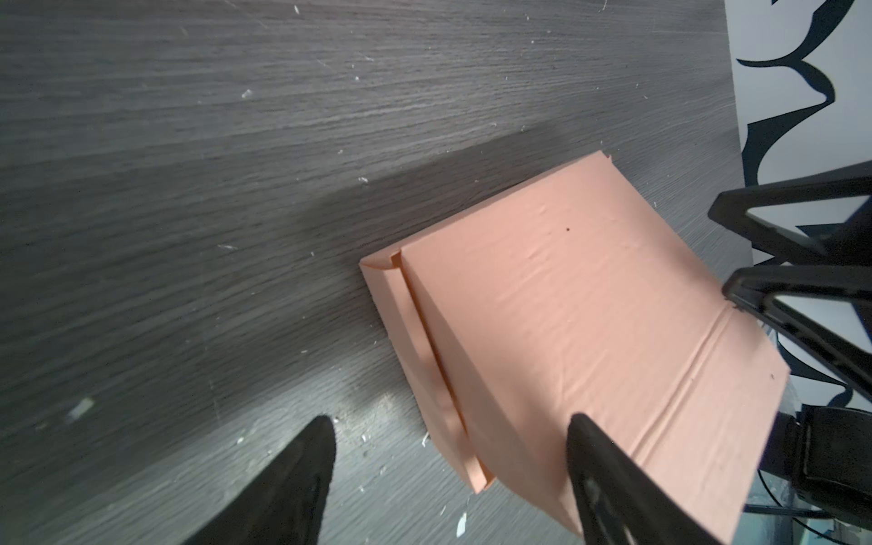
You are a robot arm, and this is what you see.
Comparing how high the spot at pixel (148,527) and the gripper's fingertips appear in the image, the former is lower.
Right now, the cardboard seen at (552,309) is 6 cm from the gripper tips.
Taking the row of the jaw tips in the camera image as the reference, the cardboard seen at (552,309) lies above it.
